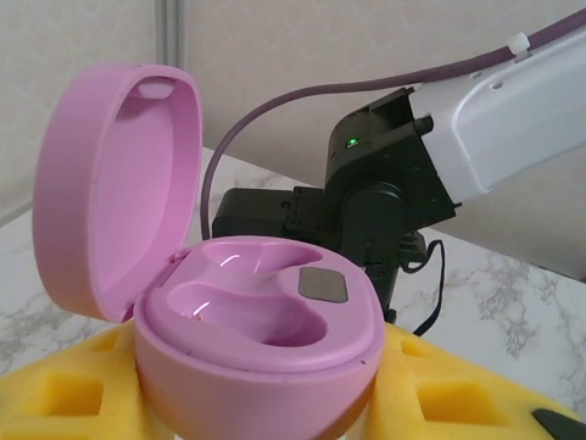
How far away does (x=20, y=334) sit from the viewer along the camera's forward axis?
0.450 metres

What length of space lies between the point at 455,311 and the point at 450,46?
33.9cm

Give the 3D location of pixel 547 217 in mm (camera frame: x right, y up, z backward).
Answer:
(357, 4, -694)

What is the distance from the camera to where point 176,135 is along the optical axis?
0.390 ft

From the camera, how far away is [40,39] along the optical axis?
55.7 centimetres

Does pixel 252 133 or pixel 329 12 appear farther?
pixel 252 133

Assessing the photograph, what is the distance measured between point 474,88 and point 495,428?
0.213 m

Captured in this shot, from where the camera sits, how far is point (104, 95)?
0.257 feet

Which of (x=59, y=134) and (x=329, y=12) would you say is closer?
(x=59, y=134)

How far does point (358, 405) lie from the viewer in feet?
0.245

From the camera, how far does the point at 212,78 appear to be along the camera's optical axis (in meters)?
0.803

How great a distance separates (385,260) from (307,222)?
0.172 ft

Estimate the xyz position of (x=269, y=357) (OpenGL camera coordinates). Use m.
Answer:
(-0.003, -0.019, -0.067)

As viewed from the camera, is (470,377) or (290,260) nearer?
(470,377)

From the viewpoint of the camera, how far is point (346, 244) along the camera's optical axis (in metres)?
0.272

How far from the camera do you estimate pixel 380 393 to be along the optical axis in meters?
0.072

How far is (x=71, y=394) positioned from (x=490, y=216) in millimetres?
734

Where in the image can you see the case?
(257,332)
